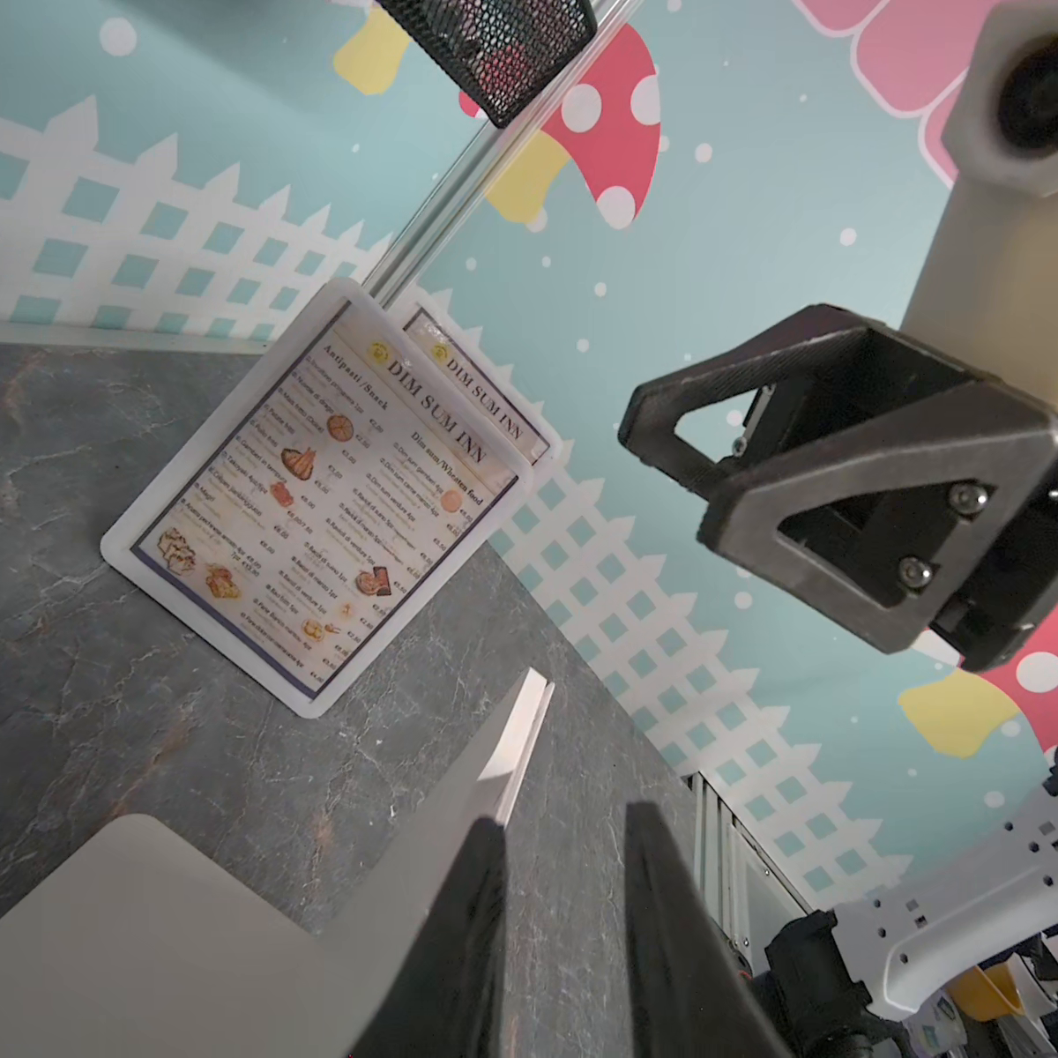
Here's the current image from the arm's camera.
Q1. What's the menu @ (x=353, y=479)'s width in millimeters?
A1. 199

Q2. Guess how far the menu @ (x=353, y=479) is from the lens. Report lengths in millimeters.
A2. 372

